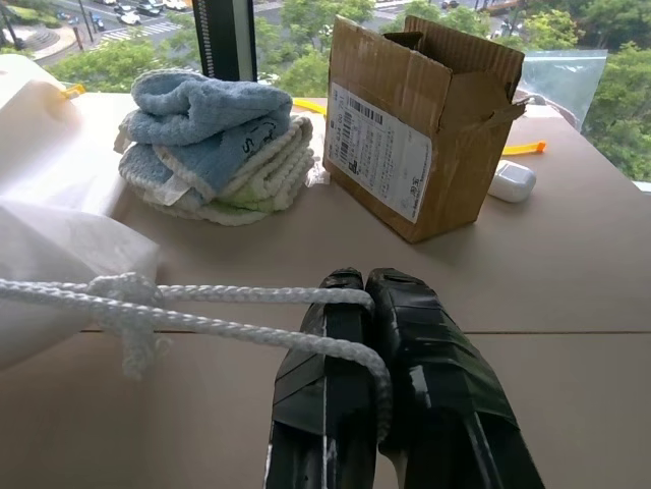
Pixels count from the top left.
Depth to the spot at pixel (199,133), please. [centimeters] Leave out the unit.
30.4
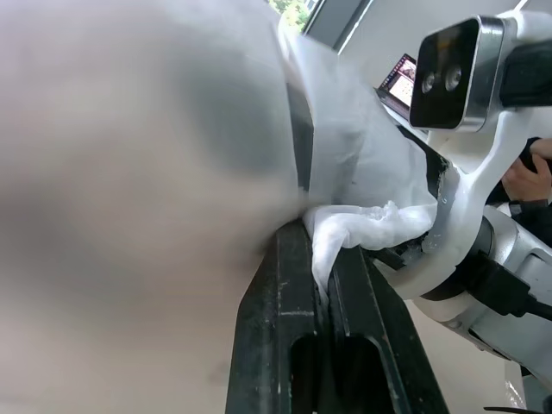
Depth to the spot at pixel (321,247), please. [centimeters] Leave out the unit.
6.9
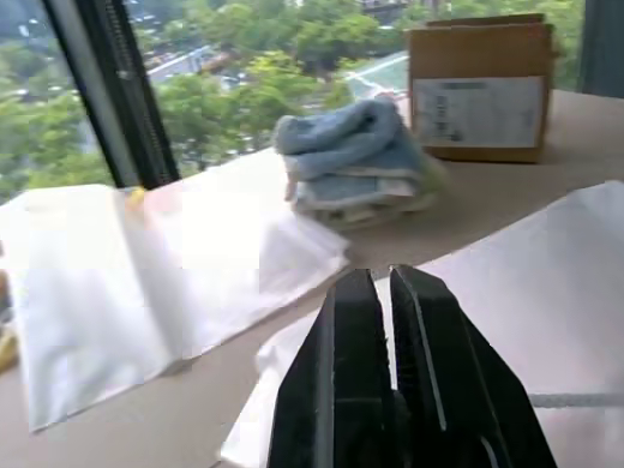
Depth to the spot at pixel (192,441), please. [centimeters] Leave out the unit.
24.6
